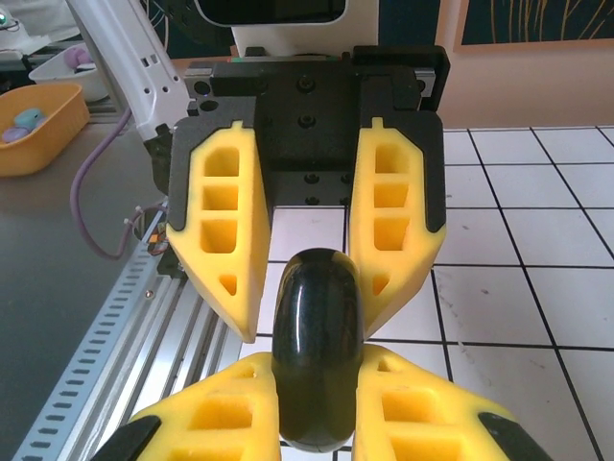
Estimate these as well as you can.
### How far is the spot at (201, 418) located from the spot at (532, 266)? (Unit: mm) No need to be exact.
Around 443 millimeters, point to point.

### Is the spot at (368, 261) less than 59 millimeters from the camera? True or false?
False

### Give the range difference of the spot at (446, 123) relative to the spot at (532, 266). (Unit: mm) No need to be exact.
Around 285 millimeters deeper.

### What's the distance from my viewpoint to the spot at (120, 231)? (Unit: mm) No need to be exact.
Around 524 millimeters.

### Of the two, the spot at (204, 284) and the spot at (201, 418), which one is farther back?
The spot at (204, 284) is farther.

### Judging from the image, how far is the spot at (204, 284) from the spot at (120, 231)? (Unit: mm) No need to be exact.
About 477 millimeters, straight-line.

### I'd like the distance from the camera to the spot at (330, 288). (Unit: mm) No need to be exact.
79 millimeters from the camera.

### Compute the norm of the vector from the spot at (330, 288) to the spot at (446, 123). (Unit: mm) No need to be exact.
Just about 710 millimeters.

